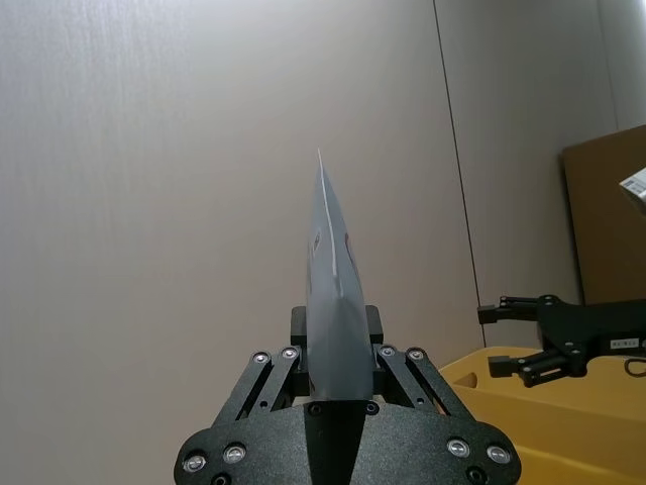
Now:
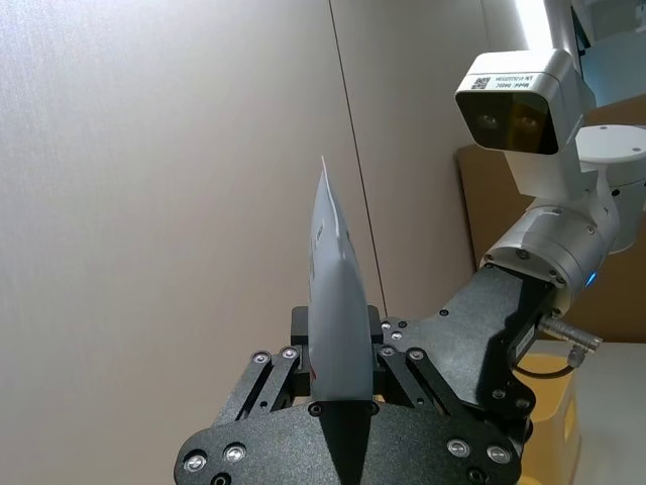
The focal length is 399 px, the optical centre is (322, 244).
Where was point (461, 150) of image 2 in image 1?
[567, 149]
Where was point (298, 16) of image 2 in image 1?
[404, 17]
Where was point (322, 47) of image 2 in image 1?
[426, 47]
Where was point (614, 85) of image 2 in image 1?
out of view
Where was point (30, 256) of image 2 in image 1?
[178, 217]
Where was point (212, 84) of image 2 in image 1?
[326, 79]
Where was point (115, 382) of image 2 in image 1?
[235, 335]
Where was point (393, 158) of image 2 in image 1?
[493, 156]
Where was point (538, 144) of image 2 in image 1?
out of view
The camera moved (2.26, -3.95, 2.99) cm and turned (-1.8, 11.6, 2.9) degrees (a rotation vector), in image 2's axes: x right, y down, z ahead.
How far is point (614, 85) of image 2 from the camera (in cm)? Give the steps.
Same point in image 1: out of view, so can't triangulate
Depth by eye ≈ 411.8 cm
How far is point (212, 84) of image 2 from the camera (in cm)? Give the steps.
Same point in image 1: (326, 79)
Lens distortion: small
Without the rotation = (326, 79) rotated by (1.8, -11.6, -2.9) degrees = (235, 63)
Parallax in x = 235 - 212 = 23 px
Pixels from centre = 235 - 322 = -87 px
Depth = (focal length · move right - pixels from centre · move ahead) / parallax = (399 · 2.26 - (-87) · 2.99) / 23 = (901.74 - (-260.13)) / 23 = 1161.87 / 23 = 50.5 cm
